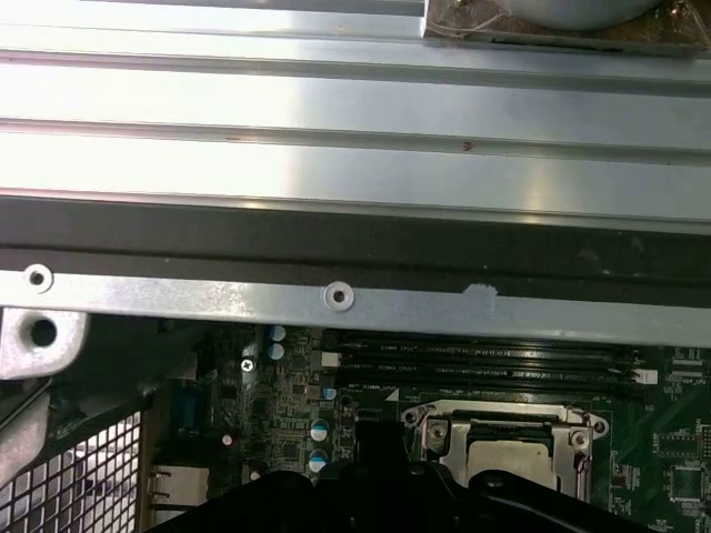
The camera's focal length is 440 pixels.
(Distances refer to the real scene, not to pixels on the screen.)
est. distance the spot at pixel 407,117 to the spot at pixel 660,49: 5.9 inches.
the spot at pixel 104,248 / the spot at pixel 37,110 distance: 9.2 inches.
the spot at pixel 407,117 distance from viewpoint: 9.9 inches.
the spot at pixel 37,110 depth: 9.5 inches.
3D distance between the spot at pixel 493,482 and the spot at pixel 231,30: 10.3 inches.
